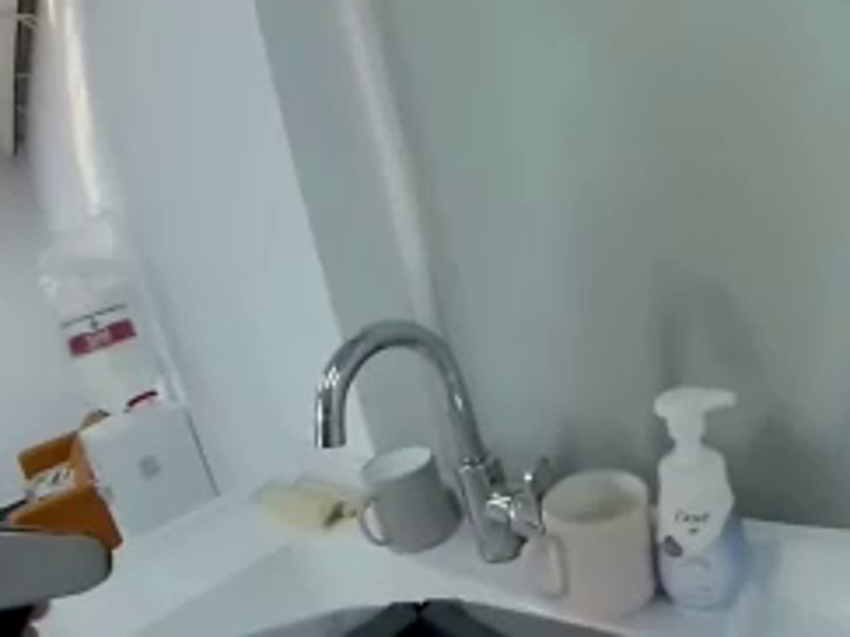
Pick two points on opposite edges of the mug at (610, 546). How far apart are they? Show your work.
Real size ≈ 8.1 cm
Endpoints: (543, 546), (652, 546)
Size in pixels = 652 - 543 = 109 px
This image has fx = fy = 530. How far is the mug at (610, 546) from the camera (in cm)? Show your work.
Depth = focal length * real size / size in pixels = 530 * 8.1 / 109 = 39.4 cm
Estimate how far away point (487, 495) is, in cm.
47.8
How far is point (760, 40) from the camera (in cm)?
37.2
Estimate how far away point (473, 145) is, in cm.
62.7
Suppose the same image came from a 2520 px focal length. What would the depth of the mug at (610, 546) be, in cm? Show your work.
Depth = focal length * real size / size in pixels = 2520 * 8.1 / 109 = 187.3 cm
